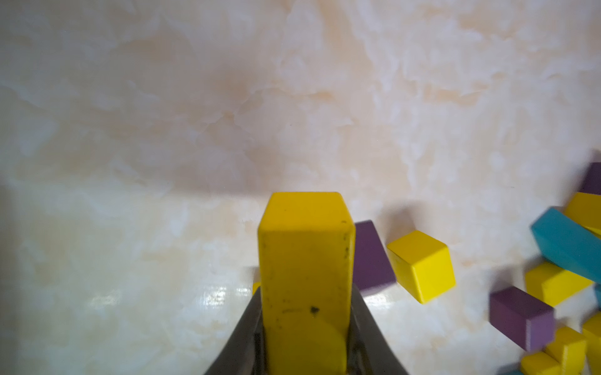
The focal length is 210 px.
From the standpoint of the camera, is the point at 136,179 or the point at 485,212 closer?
the point at 136,179

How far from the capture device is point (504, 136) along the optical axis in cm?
17.4

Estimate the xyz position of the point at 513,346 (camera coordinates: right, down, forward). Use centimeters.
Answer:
(21.0, 15.6, 20.9)

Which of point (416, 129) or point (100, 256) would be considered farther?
point (416, 129)

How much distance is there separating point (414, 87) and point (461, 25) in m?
0.055

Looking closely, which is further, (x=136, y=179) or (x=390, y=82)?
(x=390, y=82)

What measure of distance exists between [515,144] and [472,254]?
9.5cm

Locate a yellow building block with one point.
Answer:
(305, 259)

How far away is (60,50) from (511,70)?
0.980 feet

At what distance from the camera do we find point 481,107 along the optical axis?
0.544ft

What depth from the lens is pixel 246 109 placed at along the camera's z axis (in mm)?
131

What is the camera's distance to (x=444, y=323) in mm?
187

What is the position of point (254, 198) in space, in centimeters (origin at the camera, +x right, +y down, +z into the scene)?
(-3.2, 1.2, 13.9)

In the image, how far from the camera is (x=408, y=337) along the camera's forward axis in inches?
7.13

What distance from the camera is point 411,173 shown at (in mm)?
161

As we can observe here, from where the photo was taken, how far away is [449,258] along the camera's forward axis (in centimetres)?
14.2

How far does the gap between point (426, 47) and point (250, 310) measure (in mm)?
186

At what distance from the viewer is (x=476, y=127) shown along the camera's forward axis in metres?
0.167
